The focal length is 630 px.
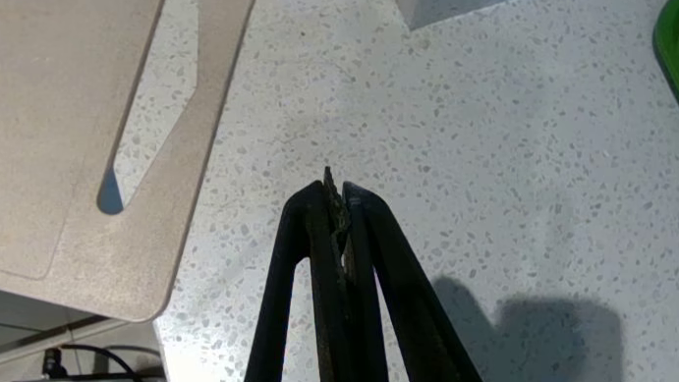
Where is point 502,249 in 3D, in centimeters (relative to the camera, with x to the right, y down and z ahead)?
(7.4, 2.8, 29.9)

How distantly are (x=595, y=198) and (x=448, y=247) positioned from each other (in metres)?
0.073

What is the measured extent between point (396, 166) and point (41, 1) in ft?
0.643

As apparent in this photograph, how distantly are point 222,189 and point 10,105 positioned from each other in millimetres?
108

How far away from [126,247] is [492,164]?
0.585 feet

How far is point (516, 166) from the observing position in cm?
31.0

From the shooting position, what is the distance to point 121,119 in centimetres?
30.3

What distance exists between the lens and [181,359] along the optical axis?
282 millimetres

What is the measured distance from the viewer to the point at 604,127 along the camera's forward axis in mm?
316

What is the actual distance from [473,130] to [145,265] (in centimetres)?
16.9

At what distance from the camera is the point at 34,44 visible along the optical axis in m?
0.300

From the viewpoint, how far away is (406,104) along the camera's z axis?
317mm

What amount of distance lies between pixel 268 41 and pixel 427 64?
8.0cm

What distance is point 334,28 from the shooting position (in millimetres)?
325

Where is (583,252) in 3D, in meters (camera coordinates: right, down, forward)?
(0.110, 0.029, 0.300)

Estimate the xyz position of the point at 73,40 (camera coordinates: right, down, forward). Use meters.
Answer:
(-0.132, -0.074, 0.305)

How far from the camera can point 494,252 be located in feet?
0.981

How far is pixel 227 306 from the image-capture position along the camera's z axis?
11.35 inches
